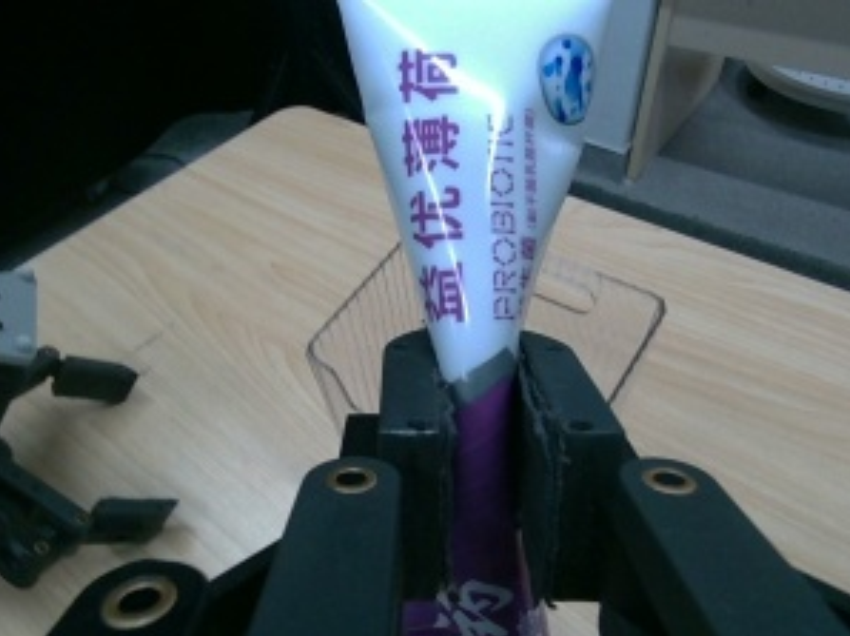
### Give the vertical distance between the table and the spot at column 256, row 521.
0.0 cm

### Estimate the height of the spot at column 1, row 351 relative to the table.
10.8 cm

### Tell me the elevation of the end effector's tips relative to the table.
19.4 cm

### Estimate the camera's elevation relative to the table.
28.2 cm

